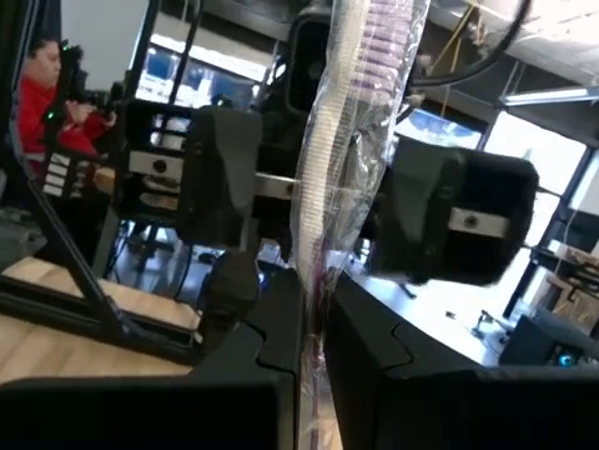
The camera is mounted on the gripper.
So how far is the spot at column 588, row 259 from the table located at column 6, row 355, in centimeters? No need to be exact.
Roughly 417 cm
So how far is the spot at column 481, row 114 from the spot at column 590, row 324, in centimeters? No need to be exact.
Roughly 253 cm
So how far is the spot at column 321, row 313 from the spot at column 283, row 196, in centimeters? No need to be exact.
Roughly 8 cm
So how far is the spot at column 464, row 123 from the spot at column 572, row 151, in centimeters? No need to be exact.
Roughly 119 cm
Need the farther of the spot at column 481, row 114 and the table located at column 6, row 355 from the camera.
The spot at column 481, row 114
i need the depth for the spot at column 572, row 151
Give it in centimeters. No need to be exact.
Roughly 466 cm
